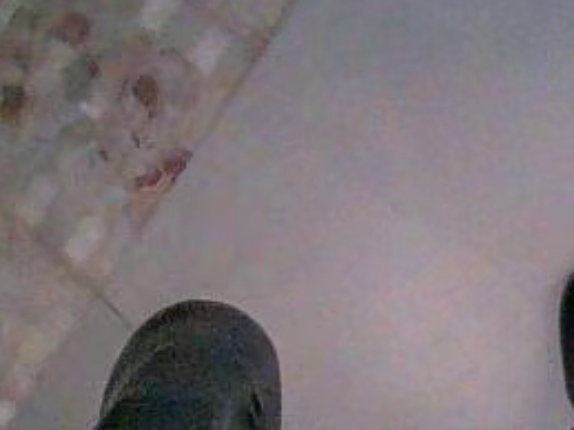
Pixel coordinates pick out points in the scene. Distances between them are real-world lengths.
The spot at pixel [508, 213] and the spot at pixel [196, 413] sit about 22 inches from each other.
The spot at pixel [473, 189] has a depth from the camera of 24 inches.
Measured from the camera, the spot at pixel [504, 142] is 24 inches away.
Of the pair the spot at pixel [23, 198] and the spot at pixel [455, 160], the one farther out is the spot at pixel [23, 198].
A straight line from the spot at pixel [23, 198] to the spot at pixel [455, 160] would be 13 inches long.
